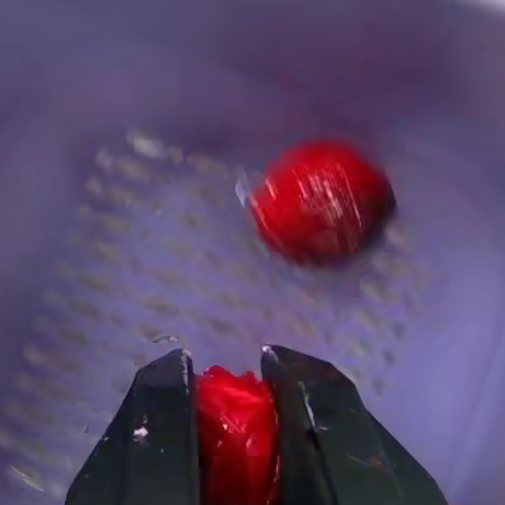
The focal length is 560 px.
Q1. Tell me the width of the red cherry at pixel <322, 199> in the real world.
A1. 3.2 centimeters

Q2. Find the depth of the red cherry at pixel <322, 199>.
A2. 14.6 centimeters

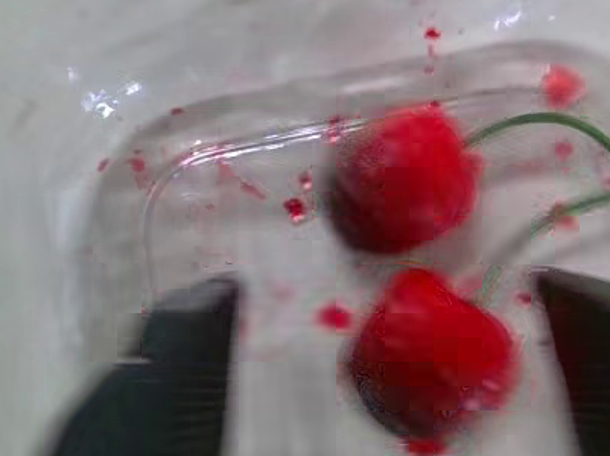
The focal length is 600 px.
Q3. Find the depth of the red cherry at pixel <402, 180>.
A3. 11.6 centimeters

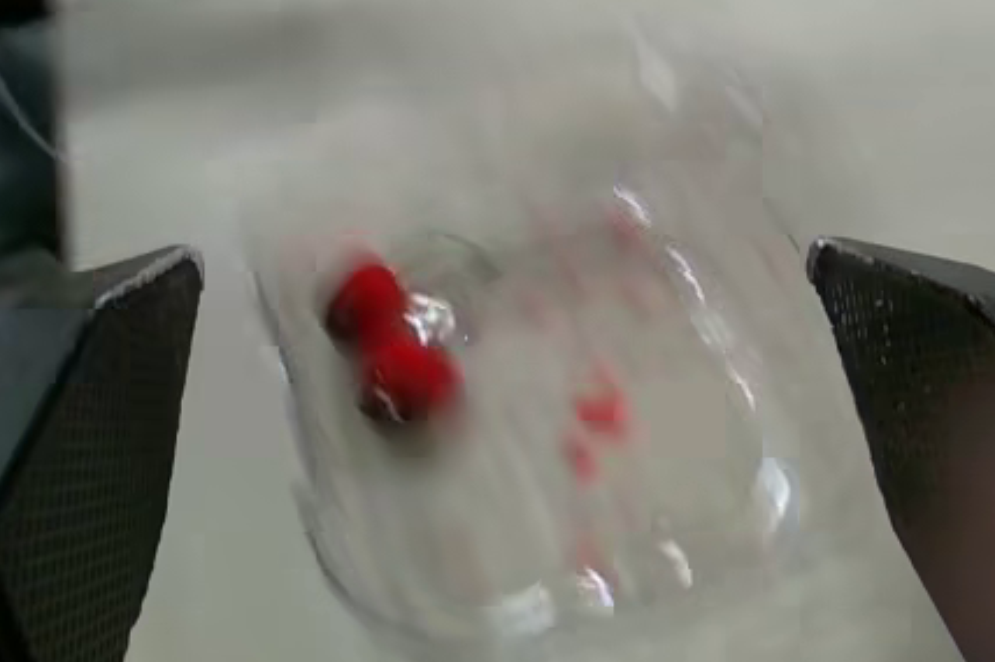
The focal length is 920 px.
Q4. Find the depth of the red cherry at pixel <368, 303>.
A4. 30.2 centimeters

